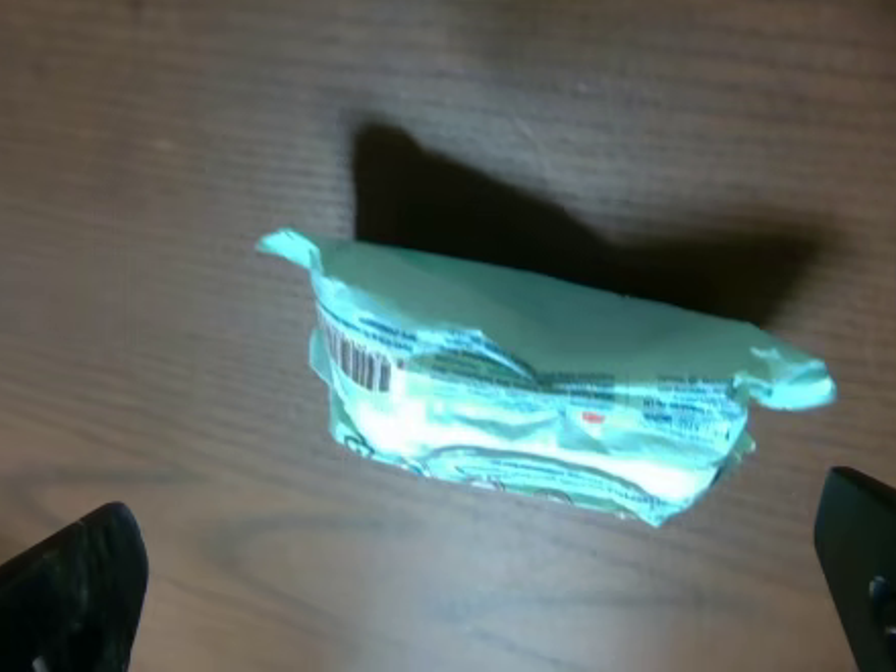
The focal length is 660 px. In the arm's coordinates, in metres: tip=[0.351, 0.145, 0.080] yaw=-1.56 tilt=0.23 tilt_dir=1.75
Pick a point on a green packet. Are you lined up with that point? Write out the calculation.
Green packet: pixel (536, 385)
Going straight down, the gripper lands at: (520, 346)
Gap right in the image ≈ 0.004 m
Gap up in the image ≈ -0.007 m
Image right, in the arm's axes = (cos(yaw), sin(yaw)) = (cos(-1.56), sin(-1.56)) = (0.011, -1.000)
Image up, in the arm's axes = (-sin(yaw), cos(yaw)) = (1.000, 0.011)
Move = gap right · image right + gap up · image up = 0.004 · (0.011, -1.000) + (-0.007) · (1.000, 0.011) = (-0.007, -0.004) m
New position = tip + move = (0.351, 0.145) + (-0.007, -0.004) = (0.344, 0.141) m
Length of the move = √((-0.007)² + (-0.004)²) = 0.008 m
Lined up (within 0.02 m)? 0.008 < 0.02, so yes
